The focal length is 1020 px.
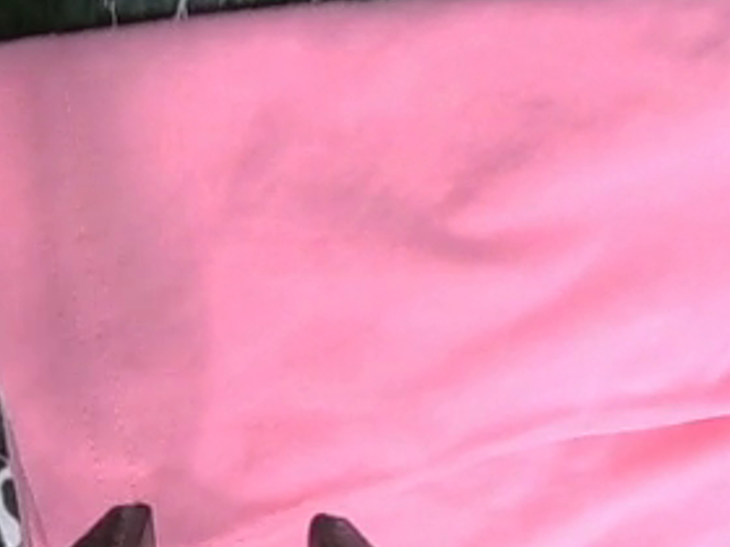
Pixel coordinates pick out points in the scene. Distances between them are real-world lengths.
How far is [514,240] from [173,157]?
0.244 feet

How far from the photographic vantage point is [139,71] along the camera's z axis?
185 millimetres

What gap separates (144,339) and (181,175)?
0.107 ft

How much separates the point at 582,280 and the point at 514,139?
0.036m

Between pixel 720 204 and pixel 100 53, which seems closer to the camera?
pixel 100 53

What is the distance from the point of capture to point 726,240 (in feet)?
0.781

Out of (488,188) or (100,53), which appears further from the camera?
(488,188)

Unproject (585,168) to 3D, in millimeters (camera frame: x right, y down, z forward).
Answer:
(45, -21, 221)

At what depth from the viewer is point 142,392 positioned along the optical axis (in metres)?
0.200

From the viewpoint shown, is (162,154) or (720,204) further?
(720,204)

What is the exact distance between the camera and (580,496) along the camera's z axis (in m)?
0.247

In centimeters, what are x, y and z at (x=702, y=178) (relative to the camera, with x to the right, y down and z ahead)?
(7.1, -1.9, 23.1)

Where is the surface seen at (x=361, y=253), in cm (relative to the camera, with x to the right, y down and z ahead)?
(-0.1, -0.4, 21.0)

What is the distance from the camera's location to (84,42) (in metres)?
0.180

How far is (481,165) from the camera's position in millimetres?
213

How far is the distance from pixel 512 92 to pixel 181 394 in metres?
0.089

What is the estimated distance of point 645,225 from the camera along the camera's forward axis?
0.230 metres

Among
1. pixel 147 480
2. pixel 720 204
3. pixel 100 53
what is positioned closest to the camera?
pixel 100 53

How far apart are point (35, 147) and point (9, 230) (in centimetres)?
1.6

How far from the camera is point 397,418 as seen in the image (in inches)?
8.81

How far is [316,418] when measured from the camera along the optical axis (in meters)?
0.217

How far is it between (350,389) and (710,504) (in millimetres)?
104

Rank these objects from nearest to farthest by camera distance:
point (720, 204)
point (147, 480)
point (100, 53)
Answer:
1. point (100, 53)
2. point (147, 480)
3. point (720, 204)
